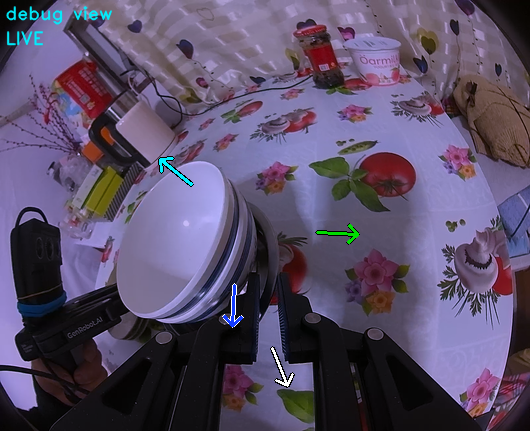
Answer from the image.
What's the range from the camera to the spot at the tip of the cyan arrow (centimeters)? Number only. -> 49.5
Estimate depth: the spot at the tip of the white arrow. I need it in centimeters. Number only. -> 13.8
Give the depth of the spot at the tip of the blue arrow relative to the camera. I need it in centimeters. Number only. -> 7.2
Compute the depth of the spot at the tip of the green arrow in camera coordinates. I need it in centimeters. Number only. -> 17.9
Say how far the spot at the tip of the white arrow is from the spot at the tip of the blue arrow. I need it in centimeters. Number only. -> 12.6
